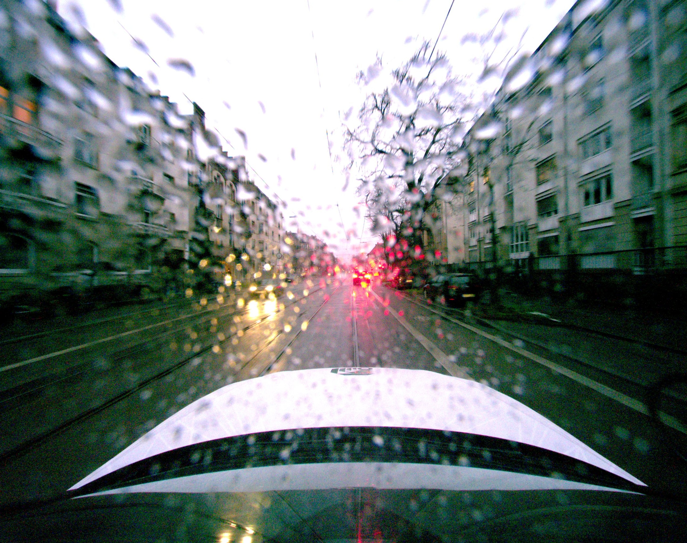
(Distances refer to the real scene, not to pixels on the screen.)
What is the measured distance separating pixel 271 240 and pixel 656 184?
173 feet

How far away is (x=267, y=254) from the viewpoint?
161 ft

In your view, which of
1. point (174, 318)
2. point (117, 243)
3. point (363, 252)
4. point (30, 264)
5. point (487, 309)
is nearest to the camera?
point (487, 309)

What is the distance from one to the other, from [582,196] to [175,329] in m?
28.1

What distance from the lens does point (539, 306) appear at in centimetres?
974

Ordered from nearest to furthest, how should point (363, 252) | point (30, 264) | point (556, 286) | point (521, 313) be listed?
point (521, 313)
point (556, 286)
point (30, 264)
point (363, 252)

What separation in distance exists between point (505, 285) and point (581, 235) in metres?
6.74

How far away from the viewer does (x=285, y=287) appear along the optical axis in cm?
1987

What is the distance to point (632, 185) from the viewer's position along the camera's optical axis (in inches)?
537

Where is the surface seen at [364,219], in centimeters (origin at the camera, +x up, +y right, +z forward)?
(768, 240, 3928)

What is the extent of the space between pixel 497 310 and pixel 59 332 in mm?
13328

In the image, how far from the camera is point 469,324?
765 cm

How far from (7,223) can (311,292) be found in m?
16.3

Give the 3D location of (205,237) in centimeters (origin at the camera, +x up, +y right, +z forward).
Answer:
(259, -1138, 2050)

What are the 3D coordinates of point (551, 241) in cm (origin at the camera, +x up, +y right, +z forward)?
(224, 1631, 2068)

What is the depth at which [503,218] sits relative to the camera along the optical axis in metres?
24.6

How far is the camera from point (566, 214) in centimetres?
1775

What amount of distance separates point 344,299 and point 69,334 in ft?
34.2

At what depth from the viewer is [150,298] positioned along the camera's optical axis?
1410cm

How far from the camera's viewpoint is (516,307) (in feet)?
28.5

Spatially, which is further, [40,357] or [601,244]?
[601,244]

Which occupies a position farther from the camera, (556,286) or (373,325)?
(556,286)

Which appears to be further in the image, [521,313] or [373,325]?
[521,313]
